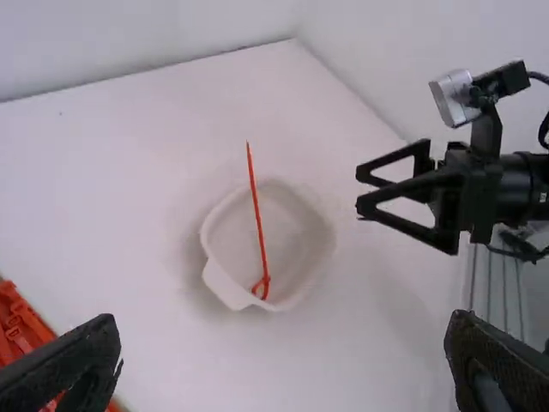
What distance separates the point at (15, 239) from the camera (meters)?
0.304 meters

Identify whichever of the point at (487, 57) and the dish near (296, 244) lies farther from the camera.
the point at (487, 57)

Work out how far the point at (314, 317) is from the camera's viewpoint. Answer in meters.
0.424 meters

